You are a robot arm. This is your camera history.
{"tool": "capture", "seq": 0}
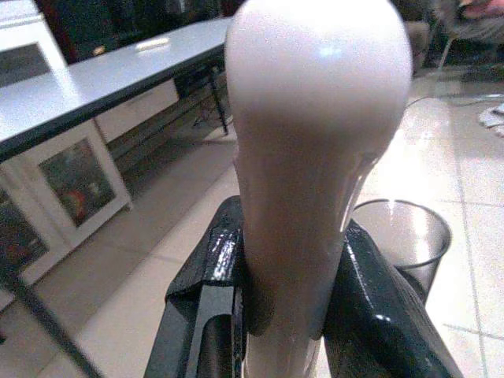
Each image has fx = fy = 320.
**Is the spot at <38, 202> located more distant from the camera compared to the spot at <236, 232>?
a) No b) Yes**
b) Yes

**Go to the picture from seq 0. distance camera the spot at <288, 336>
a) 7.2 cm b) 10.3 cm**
a) 7.2 cm

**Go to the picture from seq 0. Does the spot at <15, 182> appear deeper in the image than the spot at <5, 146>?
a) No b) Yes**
b) Yes

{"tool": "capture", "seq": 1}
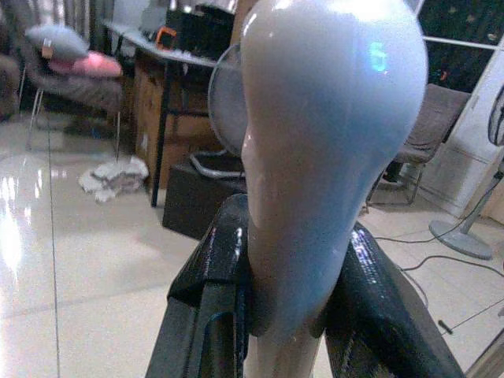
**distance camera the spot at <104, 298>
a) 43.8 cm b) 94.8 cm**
b) 94.8 cm

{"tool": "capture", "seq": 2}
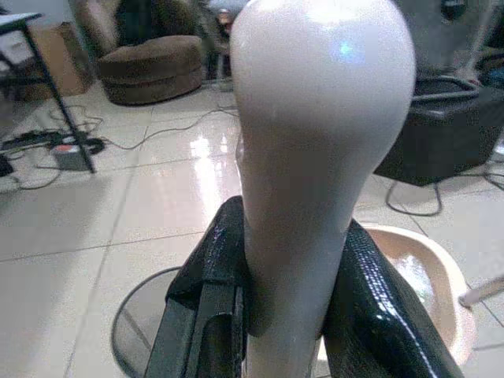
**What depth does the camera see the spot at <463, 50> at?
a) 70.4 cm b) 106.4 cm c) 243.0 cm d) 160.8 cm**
b) 106.4 cm

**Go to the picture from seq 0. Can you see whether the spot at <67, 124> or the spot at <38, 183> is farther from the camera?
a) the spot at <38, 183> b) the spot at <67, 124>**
a) the spot at <38, 183>

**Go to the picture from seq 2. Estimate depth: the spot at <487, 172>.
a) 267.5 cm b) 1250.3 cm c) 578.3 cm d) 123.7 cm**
d) 123.7 cm

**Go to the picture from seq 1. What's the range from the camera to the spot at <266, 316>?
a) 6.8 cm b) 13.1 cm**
a) 6.8 cm

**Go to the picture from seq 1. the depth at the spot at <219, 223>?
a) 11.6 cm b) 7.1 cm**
b) 7.1 cm

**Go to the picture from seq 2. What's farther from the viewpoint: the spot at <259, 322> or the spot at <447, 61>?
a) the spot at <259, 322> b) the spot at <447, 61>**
b) the spot at <447, 61>

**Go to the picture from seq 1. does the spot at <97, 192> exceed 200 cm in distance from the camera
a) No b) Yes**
a) No

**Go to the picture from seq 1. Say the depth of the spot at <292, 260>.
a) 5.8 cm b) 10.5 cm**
a) 5.8 cm

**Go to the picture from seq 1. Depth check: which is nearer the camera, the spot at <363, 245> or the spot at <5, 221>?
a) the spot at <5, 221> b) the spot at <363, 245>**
b) the spot at <363, 245>

